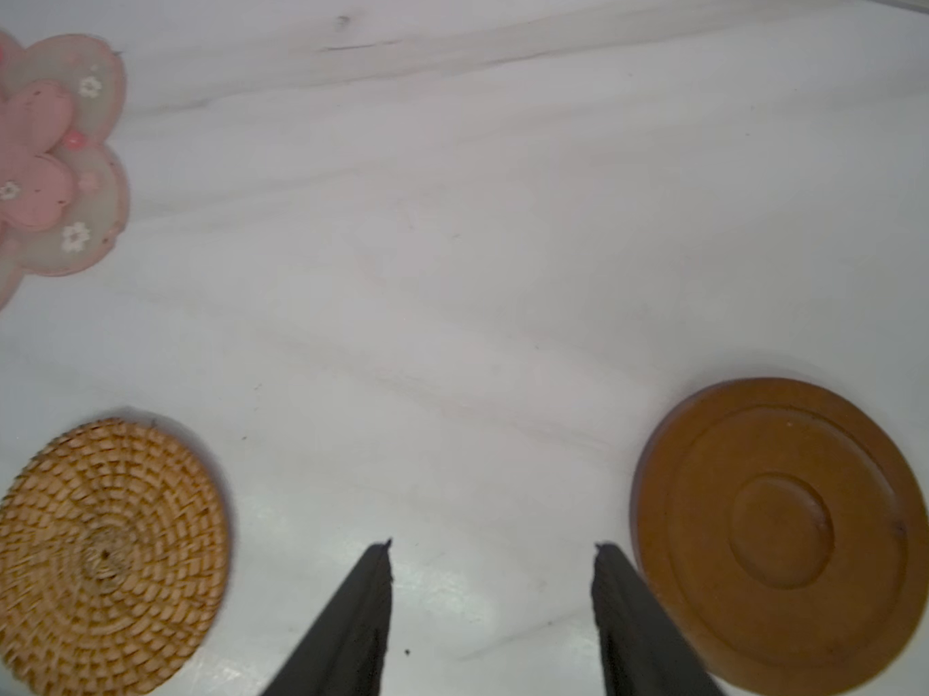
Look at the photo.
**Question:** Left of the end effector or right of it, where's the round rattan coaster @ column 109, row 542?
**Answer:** left

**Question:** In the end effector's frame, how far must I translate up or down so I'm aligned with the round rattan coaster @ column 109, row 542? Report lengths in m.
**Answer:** down 0.08 m

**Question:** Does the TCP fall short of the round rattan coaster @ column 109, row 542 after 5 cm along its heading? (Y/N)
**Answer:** Y

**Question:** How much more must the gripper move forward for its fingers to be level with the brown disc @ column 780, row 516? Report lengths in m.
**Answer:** approx. 0.07 m

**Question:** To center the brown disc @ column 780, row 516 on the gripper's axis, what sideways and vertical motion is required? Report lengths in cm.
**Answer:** right 11 cm, down 6 cm

